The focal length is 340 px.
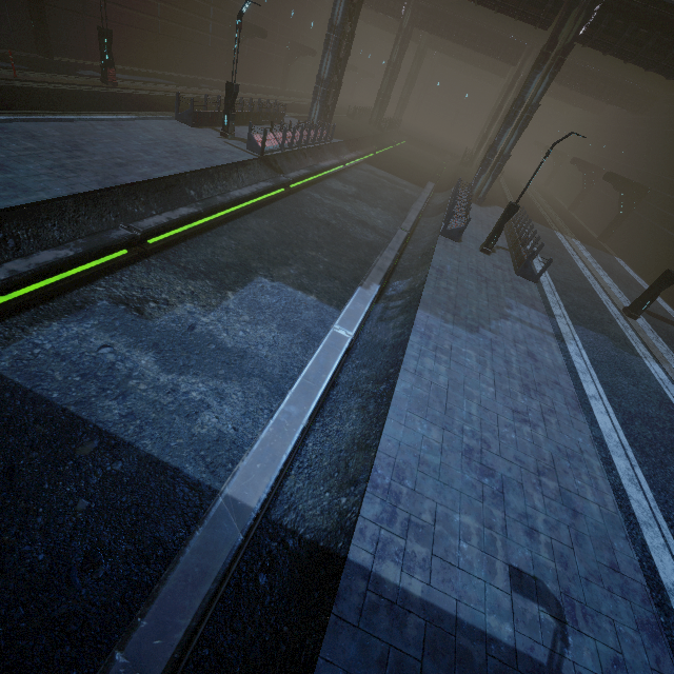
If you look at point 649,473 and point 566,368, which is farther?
point 566,368

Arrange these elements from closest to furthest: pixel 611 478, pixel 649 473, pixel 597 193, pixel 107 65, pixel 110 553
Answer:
1. pixel 110 553
2. pixel 611 478
3. pixel 649 473
4. pixel 107 65
5. pixel 597 193

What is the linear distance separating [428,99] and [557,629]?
85589mm

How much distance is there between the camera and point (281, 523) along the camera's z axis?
5.55m

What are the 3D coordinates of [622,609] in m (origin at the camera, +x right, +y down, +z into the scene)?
(4.45, 4.23, 5.24)

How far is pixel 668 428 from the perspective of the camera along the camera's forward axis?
9734 mm

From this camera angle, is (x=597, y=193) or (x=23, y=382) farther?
(x=597, y=193)

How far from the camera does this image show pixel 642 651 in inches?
191

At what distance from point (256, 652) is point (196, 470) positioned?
9.03ft

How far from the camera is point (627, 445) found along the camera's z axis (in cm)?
847

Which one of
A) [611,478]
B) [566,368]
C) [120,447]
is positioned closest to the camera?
[120,447]

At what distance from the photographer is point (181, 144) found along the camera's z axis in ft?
49.5

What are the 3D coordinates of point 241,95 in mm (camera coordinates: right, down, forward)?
(-8387, -21269, 29656)

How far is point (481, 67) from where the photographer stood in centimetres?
4766

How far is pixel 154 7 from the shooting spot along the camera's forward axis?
23.8 meters

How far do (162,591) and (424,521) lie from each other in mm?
3701

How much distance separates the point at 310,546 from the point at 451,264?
40.1 feet

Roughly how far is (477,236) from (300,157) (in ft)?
39.5

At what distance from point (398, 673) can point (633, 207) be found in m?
37.5

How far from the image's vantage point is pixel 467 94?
221 ft

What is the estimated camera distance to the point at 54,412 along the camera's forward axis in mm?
5887

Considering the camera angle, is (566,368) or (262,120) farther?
(262,120)

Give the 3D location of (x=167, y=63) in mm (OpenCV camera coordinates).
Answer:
(-13550, -21908, 27016)
